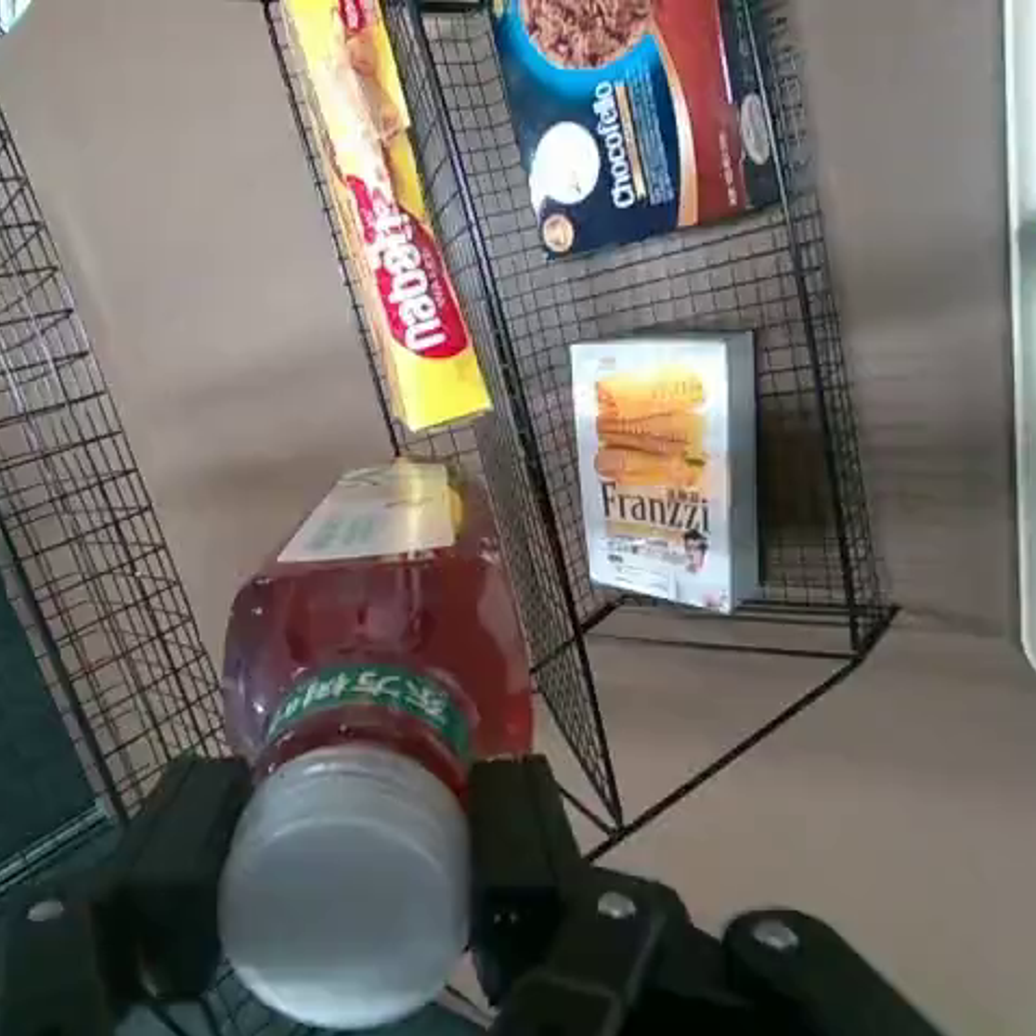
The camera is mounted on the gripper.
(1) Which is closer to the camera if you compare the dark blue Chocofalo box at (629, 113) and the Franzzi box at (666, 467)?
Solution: The nearer one is the dark blue Chocofalo box.
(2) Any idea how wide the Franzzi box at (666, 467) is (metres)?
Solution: It measures about 0.103 metres.
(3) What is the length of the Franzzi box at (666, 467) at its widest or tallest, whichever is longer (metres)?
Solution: Looks like 0.161 metres.
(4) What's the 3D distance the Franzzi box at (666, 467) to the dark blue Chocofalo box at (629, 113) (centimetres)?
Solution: About 18.8 centimetres, straight-line.
